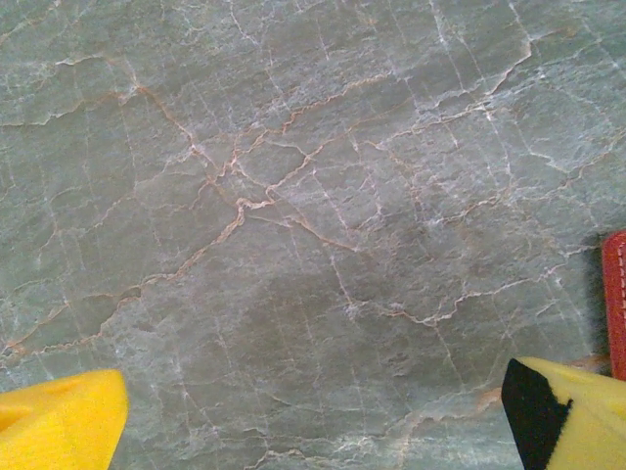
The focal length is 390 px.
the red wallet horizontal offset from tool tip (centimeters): right by 9
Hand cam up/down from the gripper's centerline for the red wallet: up
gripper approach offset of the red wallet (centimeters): 3
